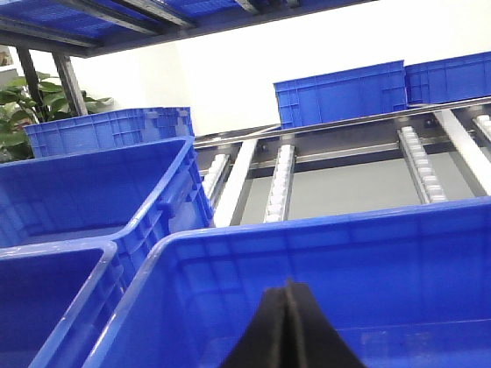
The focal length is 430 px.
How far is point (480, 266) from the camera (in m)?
0.450
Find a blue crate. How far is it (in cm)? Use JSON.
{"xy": [365, 91], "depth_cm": 132.3}
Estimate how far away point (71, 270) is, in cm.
49.4
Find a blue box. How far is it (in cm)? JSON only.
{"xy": [476, 74], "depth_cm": 152.8}
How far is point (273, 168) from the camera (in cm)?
105.0
